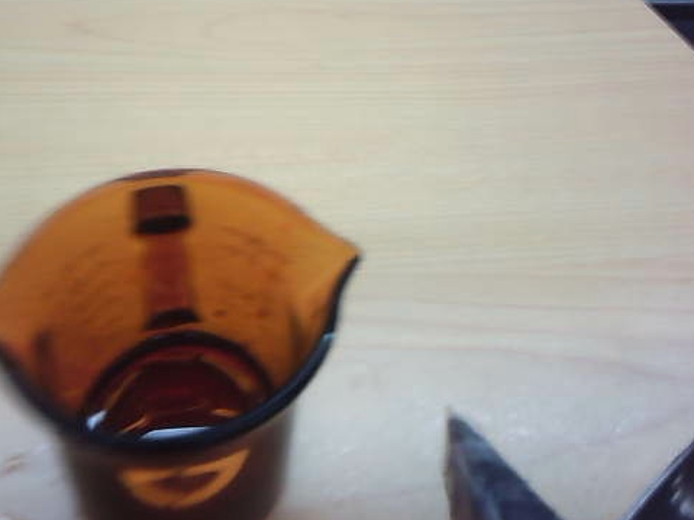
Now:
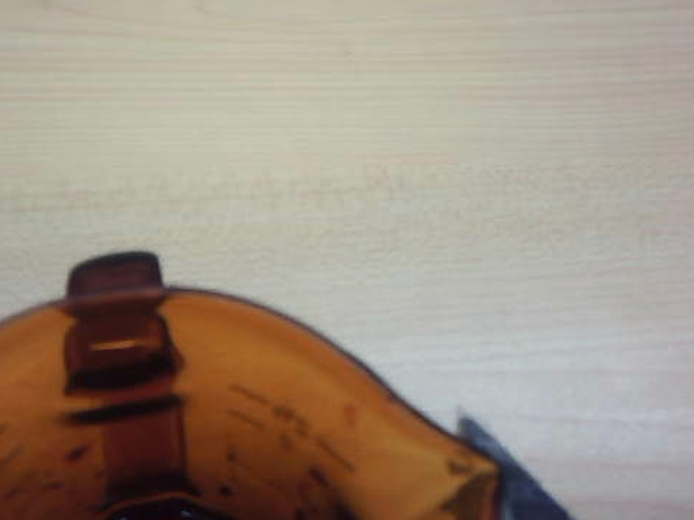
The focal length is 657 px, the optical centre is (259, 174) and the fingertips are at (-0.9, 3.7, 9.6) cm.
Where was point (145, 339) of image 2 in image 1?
[174, 209]
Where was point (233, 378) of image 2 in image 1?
[223, 222]
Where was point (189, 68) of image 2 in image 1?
[196, 78]
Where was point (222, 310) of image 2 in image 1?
[217, 180]
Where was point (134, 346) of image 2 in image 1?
[167, 214]
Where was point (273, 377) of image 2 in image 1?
[245, 216]
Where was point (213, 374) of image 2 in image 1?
[212, 221]
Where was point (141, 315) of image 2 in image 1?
[175, 190]
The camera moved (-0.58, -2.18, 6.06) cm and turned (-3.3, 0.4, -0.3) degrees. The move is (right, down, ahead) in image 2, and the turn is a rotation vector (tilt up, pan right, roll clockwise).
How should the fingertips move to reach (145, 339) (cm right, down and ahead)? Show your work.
In image 1: (174, 209)
Lens distortion: small
Corrected for the turn = (174, 209) rotated by (3.3, -0.4, 0.3) degrees = (169, 171)
Shift in y = 171 - 339 = -168 px
Pixels from centre = 171 - 174 = -3 px
Depth = (focal length * move down - pixels from centre * move ahead) / shift = (657 * (-2.18) - (-3) * 6.06) / (-168) = (-1432.26 - (-18.18)) / (-168) = -1414.08 / (-168) = 8.4 cm
Right of the camera = (x - centre x) * depth / focal length = (145 - 259) * 8.4 / 657 = -1.5 cm
Down from the camera = (y - centre y) * depth / focal length = (339 - 174) * 8.4 / 657 = 2.1 cm
Offset = (right, down, depth) - fingertips = (-1.5, 2.1, 8.4) - (-0.9, 3.7, 9.6) = (-0.6, -1.6, -1.2) cm
Between the fingers? no
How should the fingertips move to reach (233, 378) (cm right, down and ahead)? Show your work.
In image 1: (223, 222)
Lens distortion: small
Corrected for the turn = (223, 222) rotated by (3.3, -0.4, 0.3) degrees = (218, 184)
Shift in y = 184 - 378 = -194 px
Pixels from centre = 184 - 174 = 10 px
Depth = (focal length * move down - pixels from centre * move ahead) / shift = (657 * (-2.18) - 10 * 6.06) / (-194) = (-1432.26 - 60.6) / (-194) = -1492.86 / (-194) = 7.7 cm
Right of the camera = (x - centre x) * depth / focal length = (233 - 259) * 7.7 / 657 = -0.3 cm
Down from the camera = (y - centre y) * depth / focal length = (378 - 174) * 7.7 / 657 = 2.4 cm
Offset = (right, down, depth) - fingertips = (-0.3, 2.4, 7.7) - (-0.9, 3.7, 9.6) = (0.6, -1.3, -1.9) cm
Between the fingers? no
